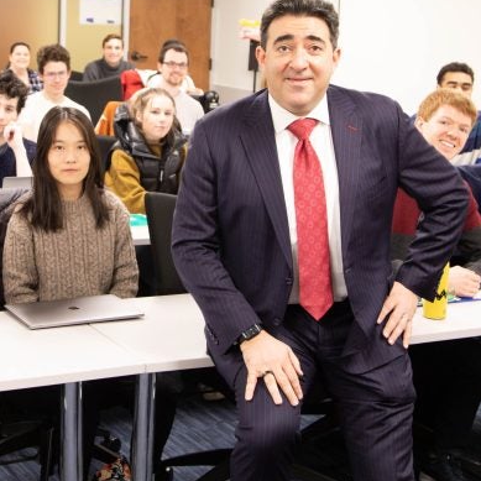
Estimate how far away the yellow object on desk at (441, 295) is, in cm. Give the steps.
Opposite edges: (444, 266), (440, 320)
Actual size ≈ 15.4 cm
Size in the image = √((444 − 440)² + (320 − 266)²) = 54 px
Focal length ≈ 1020 px
Depth = focal length × actual size / size in the image = 1020 × 15.4 / 54 = 290.9 cm
